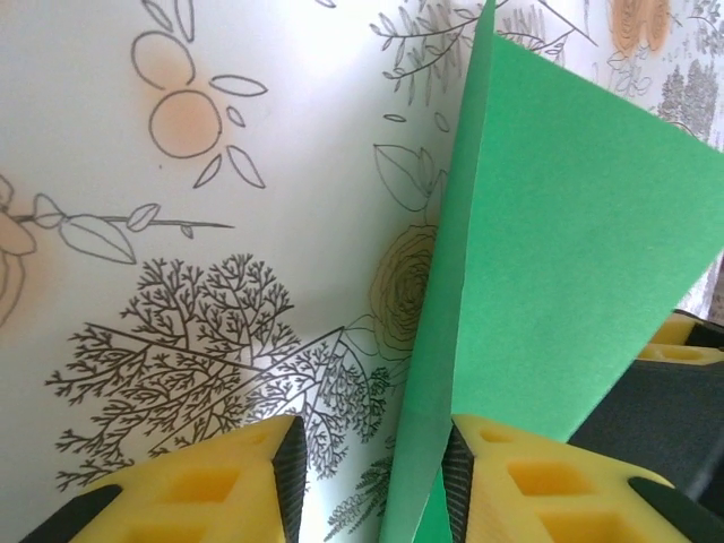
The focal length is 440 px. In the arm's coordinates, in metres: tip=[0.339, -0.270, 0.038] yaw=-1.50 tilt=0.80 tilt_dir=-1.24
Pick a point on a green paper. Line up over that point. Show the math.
Green paper: pixel (592, 208)
Going straight down, the gripper lands at: (308, 394)
Error right in the picture ~ 0.064 m
Error up in the picture ~ 0.043 m
Picture right, in the arm's axes = (cos(yaw), sin(yaw)) = (cos(-1.50), sin(-1.50)) = (0.071, -0.997)
Picture up, in the arm's axes = (-sin(yaw), cos(yaw)) = (0.997, 0.071)
Move = error right * picture right + error up * picture up = 0.064 * (0.071, -0.997) + 0.043 * (0.997, 0.071) = (0.047, -0.061) m
New position = tip + move = (0.339, -0.270) + (0.047, -0.061) = (0.386, -0.331) m
Length of the move = sqrt(0.047**2 + (-0.061)**2) = 0.077 m
Lined up before the move (within 0.02 m)? 0.077 >= 0.02, so no
